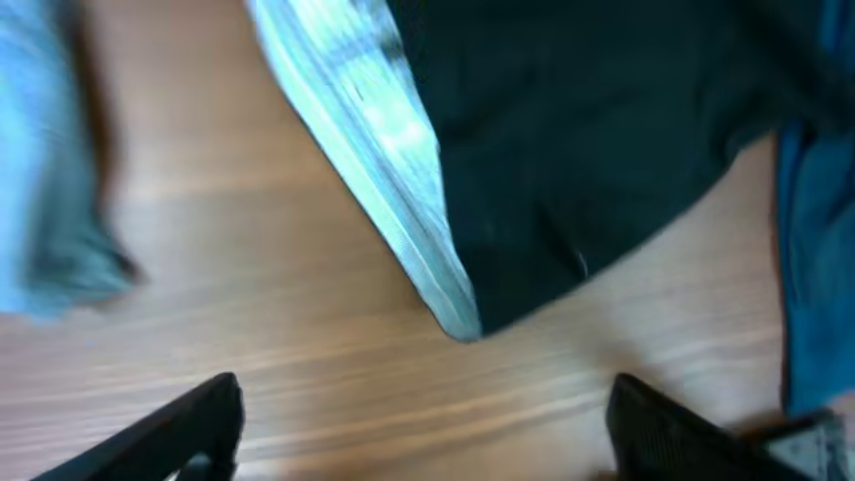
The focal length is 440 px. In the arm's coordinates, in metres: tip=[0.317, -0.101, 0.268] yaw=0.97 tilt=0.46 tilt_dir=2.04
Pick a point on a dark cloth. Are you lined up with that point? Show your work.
Dark cloth: pixel (597, 100)
Going straight down, the gripper lands at: (350, 260)
Error right in the picture ~ 0.228 m
Error up in the picture ~ 0.148 m
Picture right, in the arm's axes = (cos(yaw), sin(yaw)) = (cos(0.97), sin(0.97)) = (0.565, 0.825)
Picture up, in the arm's axes = (-sin(yaw), cos(yaw)) = (-0.825, 0.565)
Move = error right * picture right + error up * picture up = 0.228 * (0.565, 0.825) + 0.148 * (-0.825, 0.565) = (0.007, 0.272) m
Goal = tip + move = (0.317, -0.101) + (0.007, 0.272) = (0.324, 0.171) m
Distance to move = sqrt(0.007**2 + 0.272**2) = 0.272 m
Lined up (within 0.02 m)? 0.272 >= 0.02, so no
